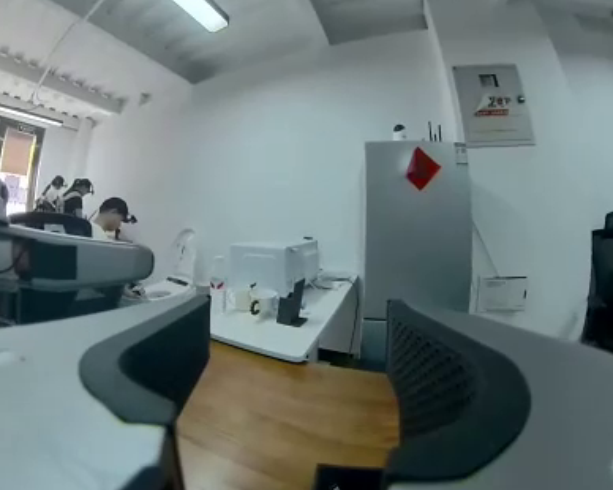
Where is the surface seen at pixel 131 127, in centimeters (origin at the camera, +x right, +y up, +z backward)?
(-249.6, 154.3, -260.2)

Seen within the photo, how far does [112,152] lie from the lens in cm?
280.0

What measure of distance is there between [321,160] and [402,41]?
117.6 centimetres

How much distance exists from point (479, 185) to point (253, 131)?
1756mm

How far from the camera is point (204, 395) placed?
18.97 inches

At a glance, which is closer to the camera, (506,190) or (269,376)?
(269,376)

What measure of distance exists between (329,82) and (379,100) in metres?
0.447

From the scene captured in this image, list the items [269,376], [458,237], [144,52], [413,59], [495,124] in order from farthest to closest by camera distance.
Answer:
[144,52], [413,59], [495,124], [458,237], [269,376]

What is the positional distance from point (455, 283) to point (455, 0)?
6.326 feet

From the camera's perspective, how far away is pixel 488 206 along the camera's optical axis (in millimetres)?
1175

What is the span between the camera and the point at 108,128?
114.02 inches

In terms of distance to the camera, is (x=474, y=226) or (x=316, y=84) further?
(x=316, y=84)

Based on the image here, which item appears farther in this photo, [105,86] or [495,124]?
[105,86]

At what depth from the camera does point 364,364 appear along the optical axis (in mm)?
1111

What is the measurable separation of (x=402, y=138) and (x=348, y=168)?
57.5 centimetres

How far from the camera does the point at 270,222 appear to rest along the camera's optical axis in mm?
1879

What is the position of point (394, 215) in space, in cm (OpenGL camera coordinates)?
(38.8, 11.9, -102.3)

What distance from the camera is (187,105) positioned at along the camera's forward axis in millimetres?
2176

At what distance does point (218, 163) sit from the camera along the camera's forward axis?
6.677ft

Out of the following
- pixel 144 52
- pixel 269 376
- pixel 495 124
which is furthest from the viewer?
pixel 144 52

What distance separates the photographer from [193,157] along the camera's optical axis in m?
2.154

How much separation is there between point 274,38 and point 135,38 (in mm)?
1374

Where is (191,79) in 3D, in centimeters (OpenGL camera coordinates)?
(-131.5, 180.8, -208.6)
